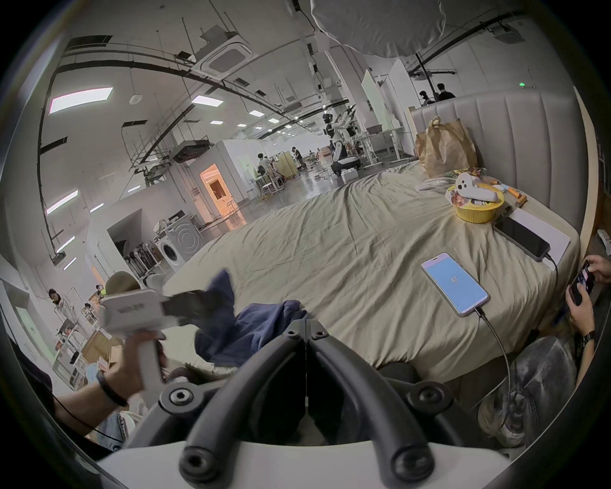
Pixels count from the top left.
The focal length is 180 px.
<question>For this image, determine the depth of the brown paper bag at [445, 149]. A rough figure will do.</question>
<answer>0.5m</answer>
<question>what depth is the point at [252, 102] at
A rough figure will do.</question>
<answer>5.7m</answer>
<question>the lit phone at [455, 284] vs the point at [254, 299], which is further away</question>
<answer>the point at [254, 299]</answer>
